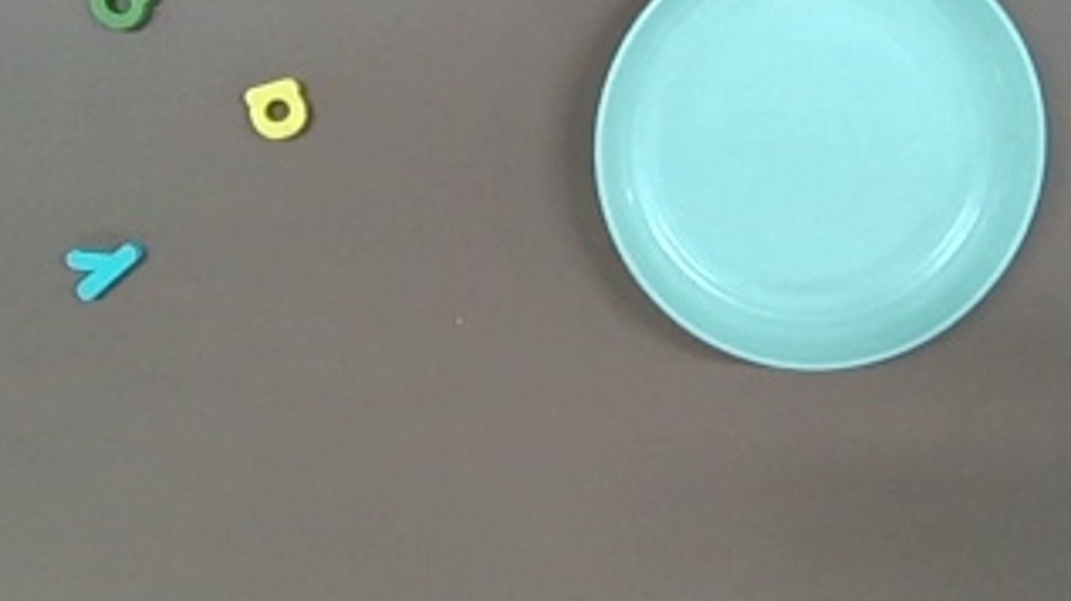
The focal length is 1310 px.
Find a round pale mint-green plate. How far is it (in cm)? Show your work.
Position in the image: (822, 102)
Edges: (596, 146), (1042, 146)
Apparent size = 1042 - 596 = 446 px
Physical size ~ 19.6 cm
Distance = focal length * physical size / apparent size = 1310 * 19.6 / 446 = 57.6 cm
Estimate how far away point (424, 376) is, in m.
0.61
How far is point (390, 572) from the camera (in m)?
0.63
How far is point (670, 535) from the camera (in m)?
0.63
